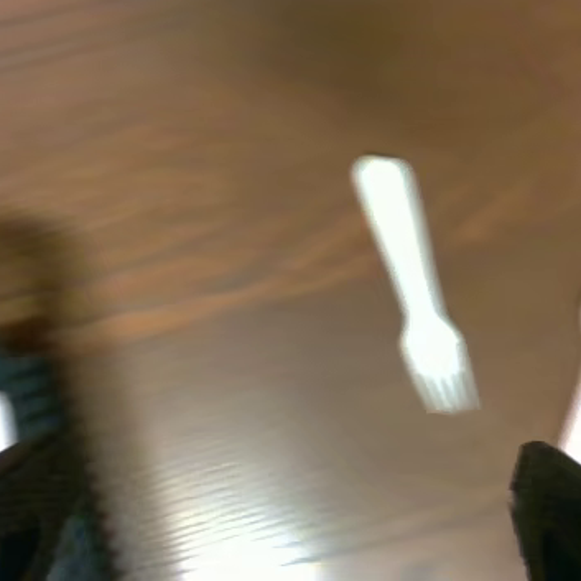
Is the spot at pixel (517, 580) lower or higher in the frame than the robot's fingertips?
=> In the frame, the spot at pixel (517, 580) appears lower than the robot's fingertips.
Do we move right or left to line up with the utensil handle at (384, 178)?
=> Confirmed: right.
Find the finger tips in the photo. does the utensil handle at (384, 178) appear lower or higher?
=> In the photo, the utensil handle at (384, 178) appears higher than the finger tips.
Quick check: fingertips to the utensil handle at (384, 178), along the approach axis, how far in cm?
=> 26 cm along the approach axis.
